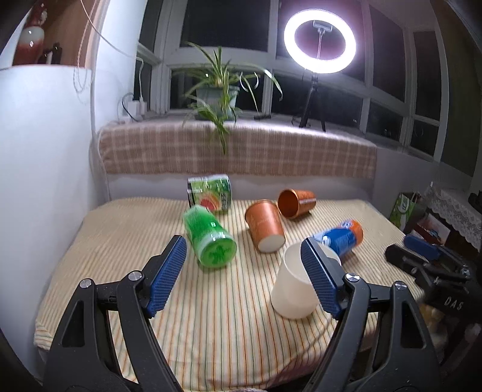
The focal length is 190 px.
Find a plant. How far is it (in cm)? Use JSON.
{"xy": [217, 90], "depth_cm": 50.1}
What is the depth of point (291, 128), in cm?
52.5
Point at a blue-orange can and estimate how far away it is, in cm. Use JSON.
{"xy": [342, 237], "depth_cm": 28.2}
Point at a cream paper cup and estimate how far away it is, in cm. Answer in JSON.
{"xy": [294, 291], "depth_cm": 18.1}
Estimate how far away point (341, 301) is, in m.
0.061
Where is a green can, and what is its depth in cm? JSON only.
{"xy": [209, 193], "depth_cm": 39.3}
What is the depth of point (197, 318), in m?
0.198
